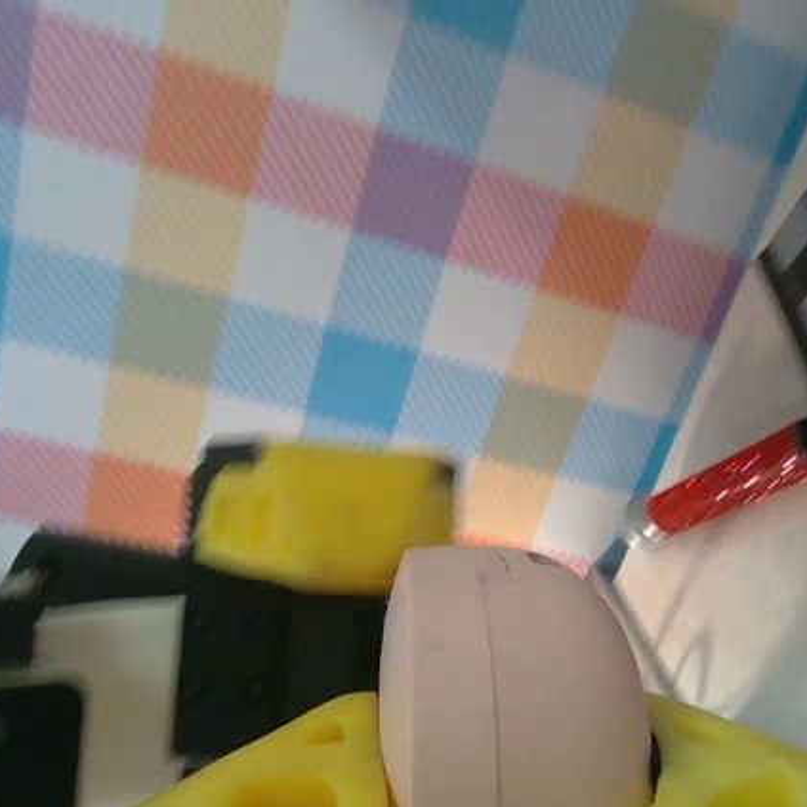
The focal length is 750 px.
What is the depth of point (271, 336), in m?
0.676
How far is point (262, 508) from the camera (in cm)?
13.6
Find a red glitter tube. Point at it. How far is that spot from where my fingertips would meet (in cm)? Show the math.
Where the fingertips would meet: pixel (508, 743), depth ≈ 9.3 cm
Red glitter tube: pixel (800, 449), depth ≈ 48.3 cm
Ahead = object depth - fingertip depth = 48.3 - 9.3 = 39.0 cm
Right of the fingertips ≈ 19.5 cm
Down from the fingertips ≈ -4.2 cm
Straight-line distance = sqrt(ahead^2 + right^2 + down^2) = sqrt(39.0^2 + 19.5^2 + (-4.2)^2) = 43.8 cm
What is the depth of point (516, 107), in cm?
63.8
